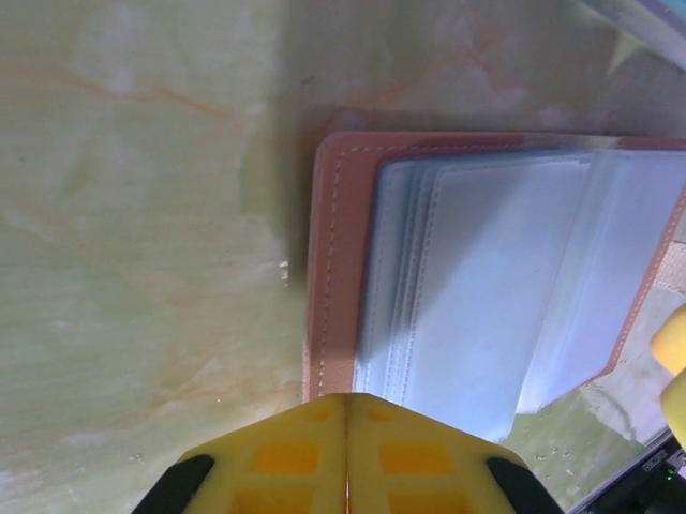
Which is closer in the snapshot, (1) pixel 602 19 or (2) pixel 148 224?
(2) pixel 148 224

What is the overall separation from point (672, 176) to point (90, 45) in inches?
6.69

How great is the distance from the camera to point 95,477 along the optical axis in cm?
8.1

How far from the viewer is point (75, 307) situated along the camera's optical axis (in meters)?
0.067

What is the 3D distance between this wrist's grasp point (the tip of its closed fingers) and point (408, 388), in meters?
0.020

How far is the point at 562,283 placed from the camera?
0.129m

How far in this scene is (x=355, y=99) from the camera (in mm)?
80

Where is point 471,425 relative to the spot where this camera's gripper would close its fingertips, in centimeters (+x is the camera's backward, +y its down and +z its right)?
(-3.6, 2.3, 3.9)

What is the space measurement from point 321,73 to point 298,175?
0.018m

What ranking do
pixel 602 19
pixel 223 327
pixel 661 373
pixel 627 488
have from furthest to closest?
pixel 627 488, pixel 661 373, pixel 602 19, pixel 223 327

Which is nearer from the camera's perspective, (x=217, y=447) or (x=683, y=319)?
(x=217, y=447)

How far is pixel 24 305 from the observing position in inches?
2.50

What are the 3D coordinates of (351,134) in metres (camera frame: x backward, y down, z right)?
(-0.077, -0.022, 0.001)

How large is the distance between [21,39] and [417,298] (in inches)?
3.14

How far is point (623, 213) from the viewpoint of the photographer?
13.4 centimetres

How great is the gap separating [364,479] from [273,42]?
0.068 m

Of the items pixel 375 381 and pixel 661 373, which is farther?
pixel 661 373

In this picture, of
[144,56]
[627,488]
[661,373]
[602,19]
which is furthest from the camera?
[627,488]

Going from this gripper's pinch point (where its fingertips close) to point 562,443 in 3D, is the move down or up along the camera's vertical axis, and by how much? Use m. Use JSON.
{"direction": "down", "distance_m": 0.074}

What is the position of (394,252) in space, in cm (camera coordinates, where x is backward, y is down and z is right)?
(-8.8, -0.1, 1.1)

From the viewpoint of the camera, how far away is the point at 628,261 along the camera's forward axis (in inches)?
5.99

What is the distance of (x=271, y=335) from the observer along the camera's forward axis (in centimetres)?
9.1

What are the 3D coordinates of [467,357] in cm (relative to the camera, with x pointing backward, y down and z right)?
(-11.4, 2.7, 3.4)

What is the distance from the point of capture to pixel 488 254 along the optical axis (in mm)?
102

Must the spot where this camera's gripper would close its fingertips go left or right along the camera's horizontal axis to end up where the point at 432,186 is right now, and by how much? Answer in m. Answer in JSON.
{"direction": "right", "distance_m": 0.017}

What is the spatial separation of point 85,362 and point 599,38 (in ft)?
0.467

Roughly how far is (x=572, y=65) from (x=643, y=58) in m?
0.036
